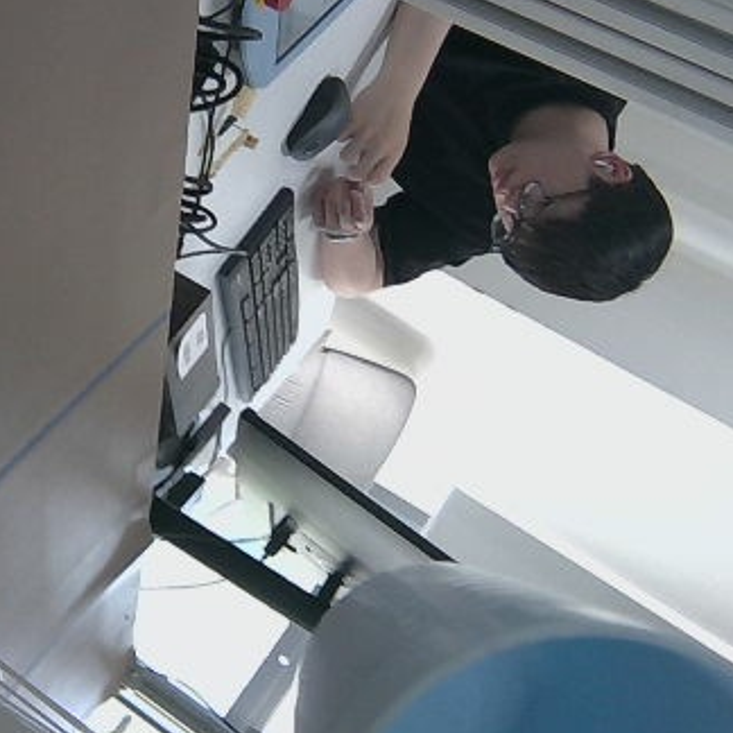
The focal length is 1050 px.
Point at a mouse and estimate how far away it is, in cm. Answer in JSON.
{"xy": [324, 118], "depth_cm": 118.7}
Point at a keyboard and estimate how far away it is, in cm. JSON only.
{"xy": [259, 292], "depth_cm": 134.0}
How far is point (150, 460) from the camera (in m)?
1.016
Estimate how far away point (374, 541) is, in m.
1.078
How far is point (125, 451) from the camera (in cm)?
93.9
